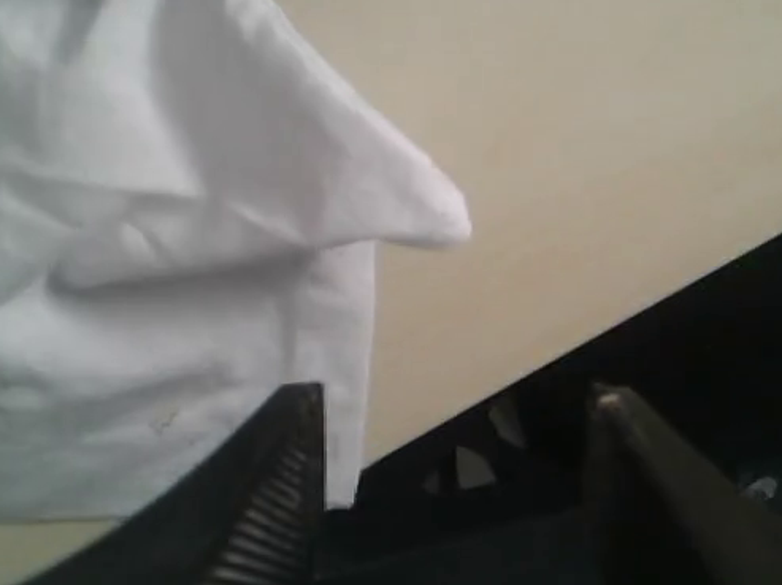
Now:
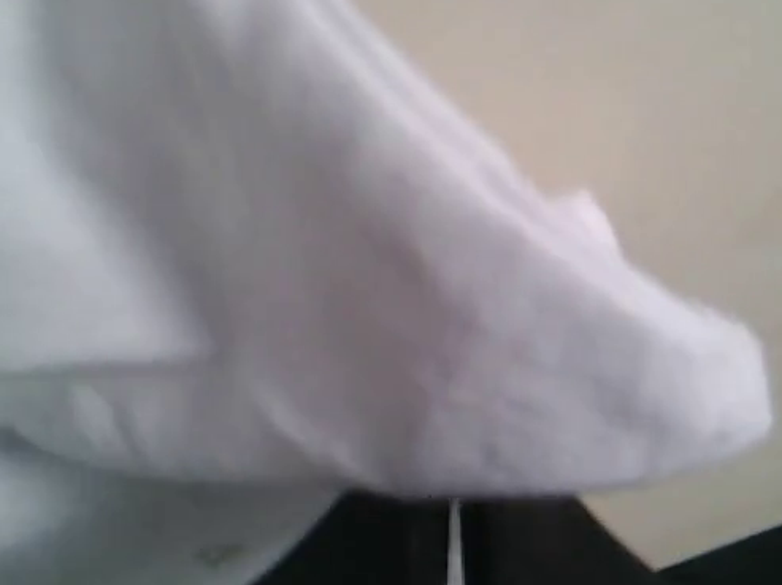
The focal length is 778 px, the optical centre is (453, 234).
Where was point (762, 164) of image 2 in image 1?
[493, 135]
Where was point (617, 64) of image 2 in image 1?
[419, 80]
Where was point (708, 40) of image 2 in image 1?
[460, 70]
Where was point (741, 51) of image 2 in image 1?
[476, 76]
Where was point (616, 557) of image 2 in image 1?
on the gripper
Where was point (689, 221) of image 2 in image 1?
[461, 166]
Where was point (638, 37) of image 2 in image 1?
[427, 67]
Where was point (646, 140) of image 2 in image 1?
[435, 120]
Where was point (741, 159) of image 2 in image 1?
[483, 132]
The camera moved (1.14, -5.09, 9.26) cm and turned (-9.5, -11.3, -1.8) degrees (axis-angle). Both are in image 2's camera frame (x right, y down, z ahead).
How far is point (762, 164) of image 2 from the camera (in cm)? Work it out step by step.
Same point in image 1: (493, 135)
Lens distortion: small
Without the rotation = (493, 135) rotated by (9.5, 11.3, 1.8) degrees = (661, -2)
Disparity in y = -2 − 164 = -166 px
Pixels from centre = -2 − 234 = -236 px
Depth = (focal length × move down − pixels from centre × move ahead) ÷ disparity = (778 × (-5.09) − (-236) × 9.26) ÷ (-166) = (-3960.02 − (-2185.36)) ÷ (-166) = -1774.66 ÷ (-166) = 10.7 cm
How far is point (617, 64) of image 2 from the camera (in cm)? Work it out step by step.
Same point in image 1: (419, 80)
Lens distortion: small
Without the rotation = (419, 80) rotated by (9.5, 11.3, 1.8) degrees = (583, -62)
Disparity in y = -62 − 64 = -126 px
Pixels from centre = -62 − 234 = -296 px
Depth = (focal length × move down − pixels from centre × move ahead) ÷ disparity = (778 × (-5.09) − (-296) × 9.26) ÷ (-126) = (-3960.02 − (-2740.96)) ÷ (-126) = -1219.06 ÷ (-126) = 9.7 cm
